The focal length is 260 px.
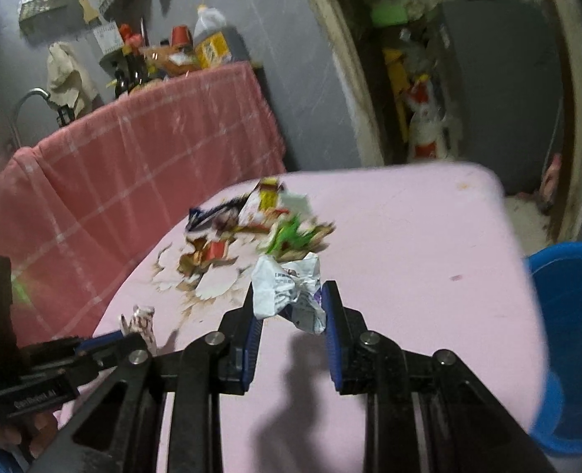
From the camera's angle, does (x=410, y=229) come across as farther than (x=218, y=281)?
No

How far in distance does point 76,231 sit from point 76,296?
9.4 centimetres

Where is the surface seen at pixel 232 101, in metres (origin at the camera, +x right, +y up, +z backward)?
(-0.133, 0.307, -0.512)

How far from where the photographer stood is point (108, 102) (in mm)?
658

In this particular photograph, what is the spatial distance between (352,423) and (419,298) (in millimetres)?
86

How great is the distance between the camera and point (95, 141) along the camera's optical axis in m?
0.277

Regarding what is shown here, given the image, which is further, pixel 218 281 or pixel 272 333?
pixel 218 281

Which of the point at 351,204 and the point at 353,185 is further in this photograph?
the point at 353,185

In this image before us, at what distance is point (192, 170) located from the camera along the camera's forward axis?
0.446 metres

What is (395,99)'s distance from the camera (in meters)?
1.256

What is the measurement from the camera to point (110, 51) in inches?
21.99

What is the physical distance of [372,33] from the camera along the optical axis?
1033 mm

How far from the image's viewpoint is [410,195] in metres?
0.241

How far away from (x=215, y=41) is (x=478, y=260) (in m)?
0.742

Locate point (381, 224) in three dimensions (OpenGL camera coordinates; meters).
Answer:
(0.084, 0.011, -0.224)

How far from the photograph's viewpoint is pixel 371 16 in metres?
1.088

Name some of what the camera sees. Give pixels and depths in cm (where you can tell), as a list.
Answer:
- crumpled white wrapper (283,287): 9.5 cm
- red checked cloth (129,162): 33.4 cm
- blue bucket (581,336)

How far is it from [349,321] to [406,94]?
1553mm
